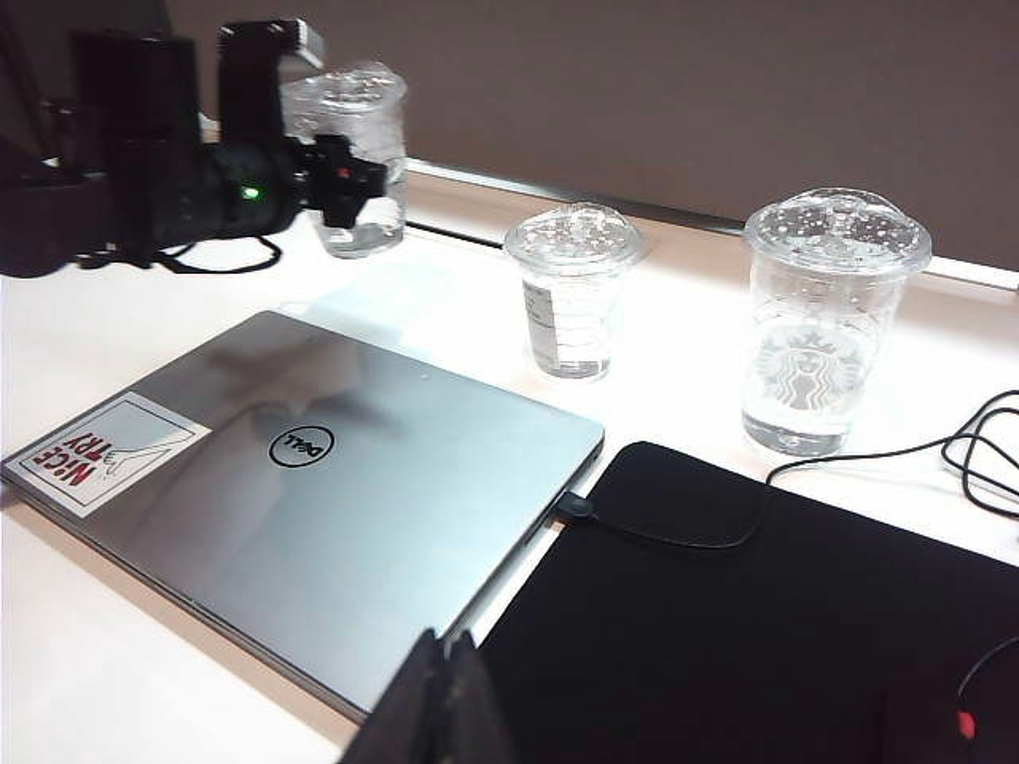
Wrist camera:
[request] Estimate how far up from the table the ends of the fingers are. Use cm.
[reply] The drop is 22.8 cm.
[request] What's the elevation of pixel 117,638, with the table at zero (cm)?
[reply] It's 0.0 cm up.
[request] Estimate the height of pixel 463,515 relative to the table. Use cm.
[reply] Its height is 1.7 cm.
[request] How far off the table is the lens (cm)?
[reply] The camera is at 31.3 cm.
